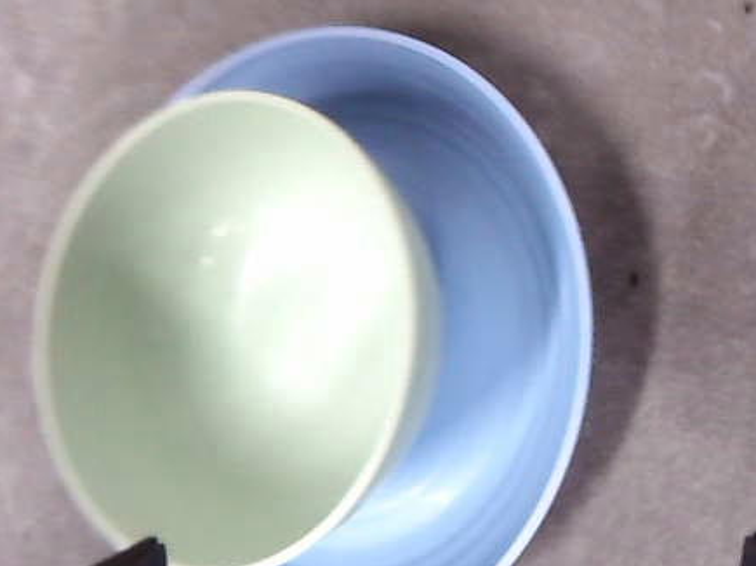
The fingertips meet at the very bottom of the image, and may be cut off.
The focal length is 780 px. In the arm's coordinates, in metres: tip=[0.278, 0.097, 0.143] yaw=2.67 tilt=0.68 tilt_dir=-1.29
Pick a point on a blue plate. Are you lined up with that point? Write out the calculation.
Blue plate: pixel (449, 521)
Where the gripper would land if lowered straight down: (651, 514)
Error right in the picture ≈ -0.063 m
Error up in the picture ≈ -0.005 m
Picture right, in the arm's axes = (cos(yaw), sin(yaw)) = (cos(2.67), sin(2.67)) = (-0.891, 0.454)
Picture up, in the arm's axes = (-sin(yaw), cos(yaw)) = (-0.454, -0.891)
Move = error right × picture right + error up × picture up = -0.063 × (-0.891, 0.454) + (-0.005) × (-0.454, -0.891) = (0.058, -0.024) m
New position = tip + move = (0.278, 0.097) + (0.058, -0.024) = (0.336, 0.073) m
Length of the move = √(0.058² + (-0.024)²) = 0.063 m
Lined up (within 0.02 m)? 0.063 ≥ 0.02, so no
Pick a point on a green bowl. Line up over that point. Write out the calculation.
Green bowl: pixel (237, 335)
Where the gripper would land if lowered straight down: (651, 514)
Error right in the picture ≈ -0.146 m
Error up in the picture ≈ 0.059 m
Picture right, in the arm's axes = (cos(yaw), sin(yaw)) = (cos(2.67), sin(2.67)) = (-0.891, 0.454)
Picture up, in the arm's axes = (-sin(yaw), cos(yaw)) = (-0.454, -0.891)
Move = error right × picture right + error up × picture up = -0.146 × (-0.891, 0.454) + 0.059 × (-0.454, -0.891) = (0.103, -0.119) m
New position = tip + move = (0.278, 0.097) + (0.103, -0.119) = (0.381, -0.022) m
Length of the move = √(0.103² + (-0.119)²) = 0.157 m
Lined up before the move (within 0.02 m)? 0.157 ≥ 0.02, so no
